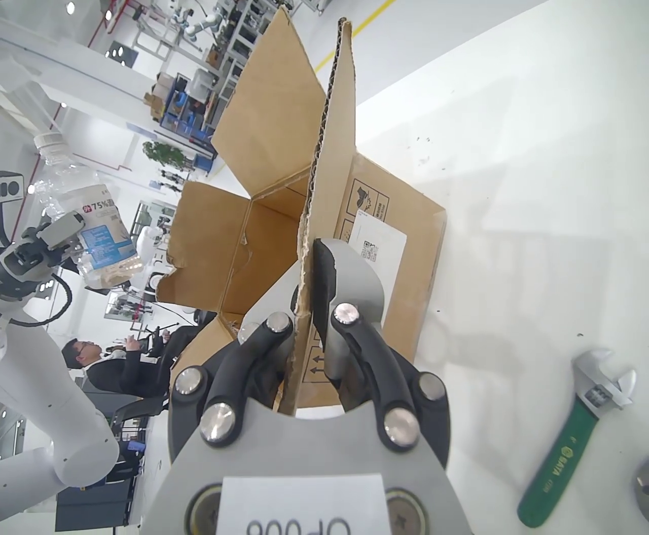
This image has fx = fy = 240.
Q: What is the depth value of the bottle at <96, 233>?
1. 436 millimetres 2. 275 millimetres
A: 2. 275 millimetres
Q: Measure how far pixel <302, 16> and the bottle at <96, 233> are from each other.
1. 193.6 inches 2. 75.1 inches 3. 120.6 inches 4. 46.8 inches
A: 1. 193.6 inches
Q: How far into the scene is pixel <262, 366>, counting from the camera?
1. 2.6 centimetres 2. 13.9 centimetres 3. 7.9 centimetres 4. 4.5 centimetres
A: 3. 7.9 centimetres
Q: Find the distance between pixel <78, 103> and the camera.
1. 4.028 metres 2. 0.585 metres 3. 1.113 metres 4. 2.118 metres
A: 1. 4.028 metres
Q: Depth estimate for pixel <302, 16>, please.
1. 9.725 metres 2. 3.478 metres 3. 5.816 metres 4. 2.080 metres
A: 2. 3.478 metres
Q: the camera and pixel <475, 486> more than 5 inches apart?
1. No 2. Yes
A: 2. Yes
